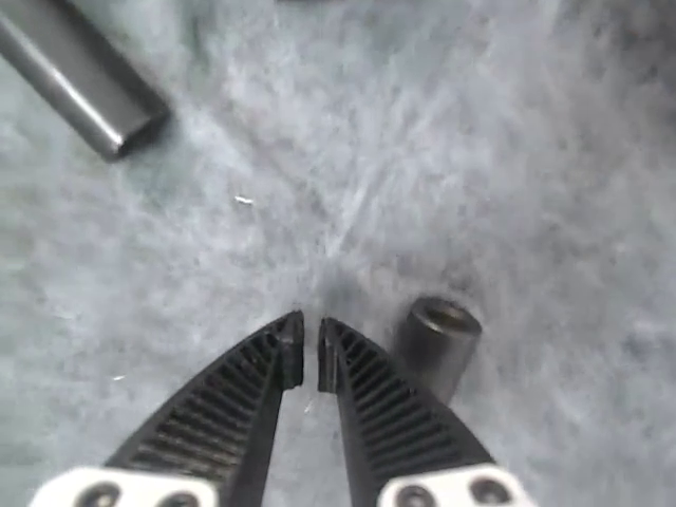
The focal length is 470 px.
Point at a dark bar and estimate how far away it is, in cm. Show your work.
Position in the image: (79, 74)
Edges: (45, 100), (106, 41)
Size in pixels = sqrt((106 - 45)^2 + (100 - 41)^2) = 85 px
True size ≈ 1.8 cm
Distance from the camera = focal length * true size / size in pixels = 470 * 1.8 / 85 = 10.0 cm
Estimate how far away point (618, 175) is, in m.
0.11
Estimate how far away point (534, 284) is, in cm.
12.1
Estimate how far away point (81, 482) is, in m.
0.07
